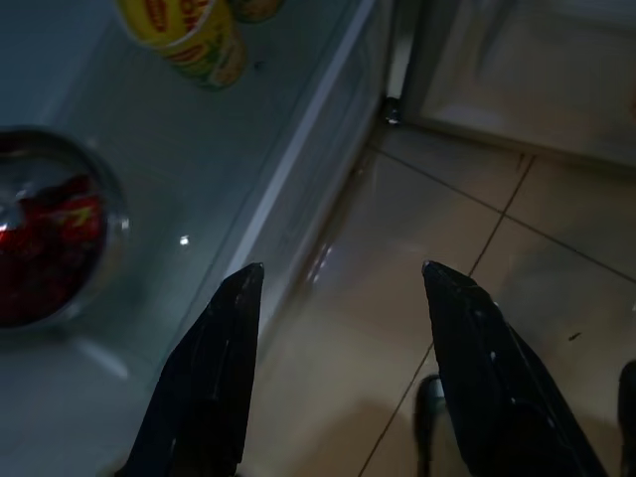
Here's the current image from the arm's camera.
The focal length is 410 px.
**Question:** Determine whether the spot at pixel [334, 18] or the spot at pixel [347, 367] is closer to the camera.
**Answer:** the spot at pixel [334, 18]

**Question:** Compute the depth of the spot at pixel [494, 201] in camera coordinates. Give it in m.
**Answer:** 0.698 meters

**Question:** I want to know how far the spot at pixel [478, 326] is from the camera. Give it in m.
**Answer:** 0.079 meters

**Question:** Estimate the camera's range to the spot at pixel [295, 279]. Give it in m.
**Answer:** 0.646 meters

